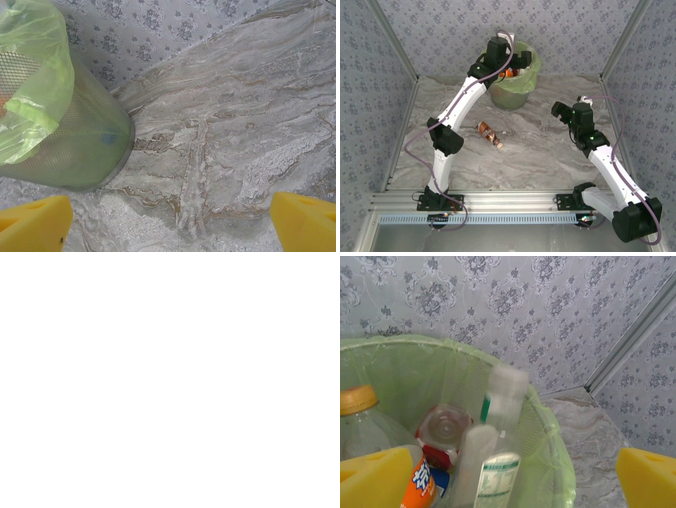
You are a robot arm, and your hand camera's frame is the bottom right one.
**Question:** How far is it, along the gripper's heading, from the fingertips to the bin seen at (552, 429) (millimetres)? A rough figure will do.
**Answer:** For the fingertips to be even with the bin seen at (552, 429), the arm must advance 95 millimetres.

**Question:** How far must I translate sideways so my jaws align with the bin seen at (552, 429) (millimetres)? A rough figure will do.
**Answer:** The sideways correction needed to align the end effector with the bin seen at (552, 429) is 39 millimetres to the right.

